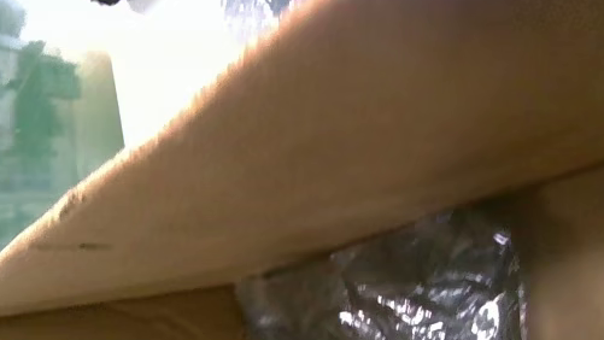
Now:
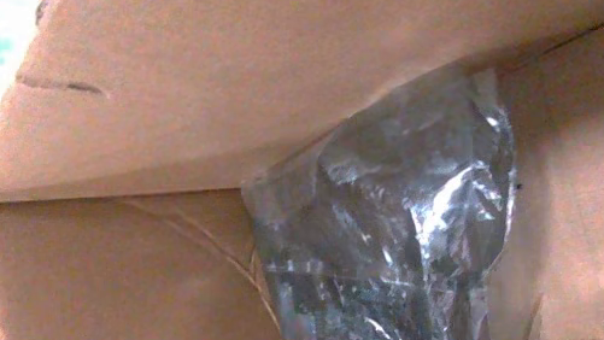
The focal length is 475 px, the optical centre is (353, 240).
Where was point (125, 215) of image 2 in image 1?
[111, 320]
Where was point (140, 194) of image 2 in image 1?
[127, 298]
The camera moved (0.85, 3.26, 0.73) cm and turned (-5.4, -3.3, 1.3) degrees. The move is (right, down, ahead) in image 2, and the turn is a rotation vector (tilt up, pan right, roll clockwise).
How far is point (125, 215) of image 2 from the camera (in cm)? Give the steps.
Match in image 1: (111, 320)
Lens distortion: small
Without the rotation = (111, 320) rotated by (5.4, 3.3, -1.3) degrees = (148, 278)
Parallax in y = 278 − 215 = 63 px
Pixels from centre = 278 − 240 = 38 px
Depth = (focal length × move down − pixels from centre × move ahead) / parallax = (475 × 3.26 − 38 × 0.73) / 63 = (1548.5 − 27.74) / 63 = 1520.76 / 63 = 24.1 cm
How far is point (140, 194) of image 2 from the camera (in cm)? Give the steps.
Match in image 1: (127, 298)
Lens distortion: small
Without the rotation = (127, 298) rotated by (5.4, 3.3, -1.3) degrees = (162, 257)
Parallax in y = 257 − 194 = 63 px
Pixels from centre = 257 − 240 = 17 px
Depth = (focal length × move down − pixels from centre × move ahead) / parallax = (475 × 3.26 − 17 × 0.73) / 63 = (1548.5 − 12.41) / 63 = 1536.09 / 63 = 24.4 cm
